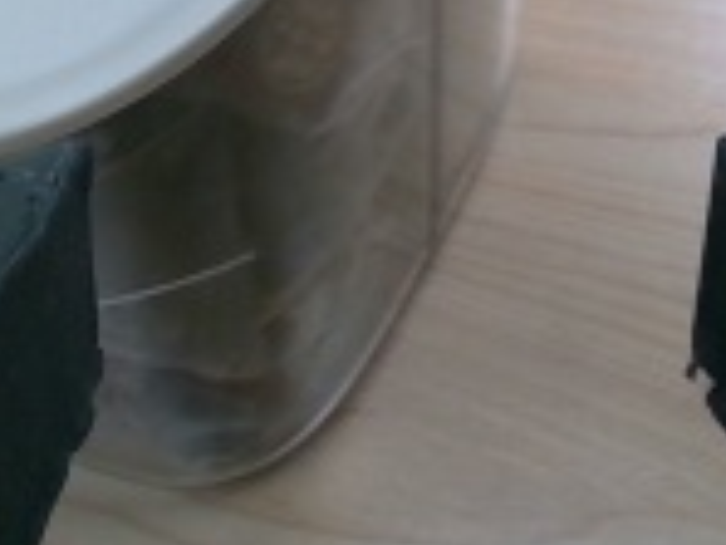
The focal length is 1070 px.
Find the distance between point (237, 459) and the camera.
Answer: 7.8in
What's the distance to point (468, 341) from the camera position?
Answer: 8.6in
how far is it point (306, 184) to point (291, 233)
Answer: 0.3in
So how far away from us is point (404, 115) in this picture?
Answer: 7.1in
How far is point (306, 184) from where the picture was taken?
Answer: 6.2in
